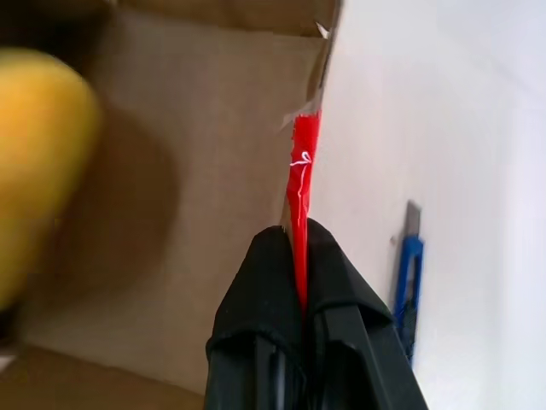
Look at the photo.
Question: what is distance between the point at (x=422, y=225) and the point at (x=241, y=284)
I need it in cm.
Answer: 21.2 cm

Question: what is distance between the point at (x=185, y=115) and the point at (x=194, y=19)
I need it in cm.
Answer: 6.0 cm

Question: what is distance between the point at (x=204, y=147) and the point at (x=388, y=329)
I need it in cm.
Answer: 14.9 cm

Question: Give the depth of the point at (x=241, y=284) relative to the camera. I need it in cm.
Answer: 6.5 cm

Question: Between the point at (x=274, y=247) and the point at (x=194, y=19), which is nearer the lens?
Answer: the point at (x=274, y=247)

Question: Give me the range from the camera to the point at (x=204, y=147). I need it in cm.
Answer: 18.7 cm

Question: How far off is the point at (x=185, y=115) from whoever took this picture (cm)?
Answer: 19.0 cm

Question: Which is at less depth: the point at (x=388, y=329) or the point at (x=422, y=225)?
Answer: the point at (x=388, y=329)

